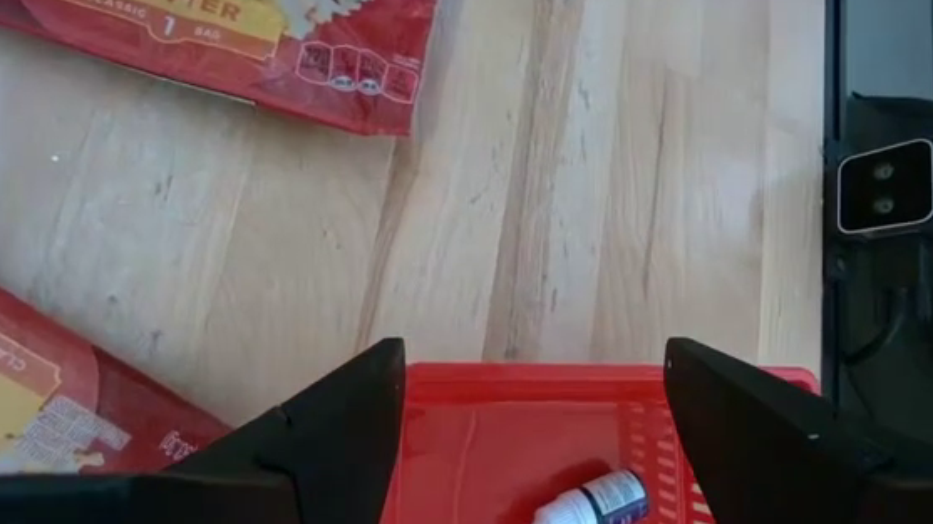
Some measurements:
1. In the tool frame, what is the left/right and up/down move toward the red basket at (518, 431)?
0.1 in right, then 2.9 in down.
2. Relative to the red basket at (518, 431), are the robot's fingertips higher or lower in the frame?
Higher.
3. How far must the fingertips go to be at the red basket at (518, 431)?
4.0 in.
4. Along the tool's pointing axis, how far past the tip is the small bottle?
2.1 in.
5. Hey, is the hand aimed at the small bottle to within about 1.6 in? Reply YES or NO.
NO.
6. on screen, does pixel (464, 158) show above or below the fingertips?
Above.
